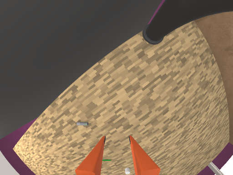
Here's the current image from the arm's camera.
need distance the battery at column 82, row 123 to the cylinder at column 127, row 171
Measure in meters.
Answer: About 0.356 meters, straight-line.
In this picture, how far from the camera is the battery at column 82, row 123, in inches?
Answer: About 15.8 inches from the camera.
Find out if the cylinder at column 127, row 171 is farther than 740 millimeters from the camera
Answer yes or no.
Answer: no
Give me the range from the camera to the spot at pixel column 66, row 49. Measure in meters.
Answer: I'd say 0.389 meters.
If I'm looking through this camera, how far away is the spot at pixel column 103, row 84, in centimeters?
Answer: Roughly 39.7 centimeters.
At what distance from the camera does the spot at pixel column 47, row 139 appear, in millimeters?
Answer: Somewhere near 433 millimeters.
